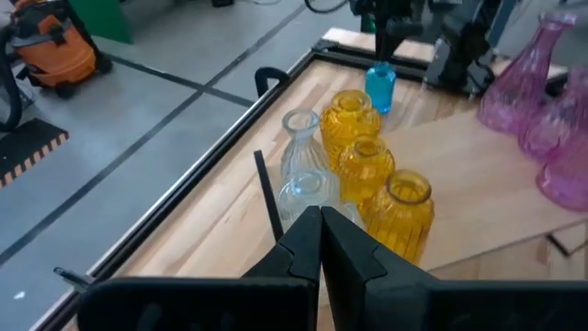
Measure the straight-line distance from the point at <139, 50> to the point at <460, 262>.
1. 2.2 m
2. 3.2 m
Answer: 2.
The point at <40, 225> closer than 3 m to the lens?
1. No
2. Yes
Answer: 2.
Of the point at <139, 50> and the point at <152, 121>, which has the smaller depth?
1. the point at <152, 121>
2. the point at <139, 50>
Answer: 1.
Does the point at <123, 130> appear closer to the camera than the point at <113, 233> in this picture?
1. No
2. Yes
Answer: 1.
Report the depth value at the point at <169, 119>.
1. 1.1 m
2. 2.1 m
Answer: 2.
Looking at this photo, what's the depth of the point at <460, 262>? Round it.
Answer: 0.3 m
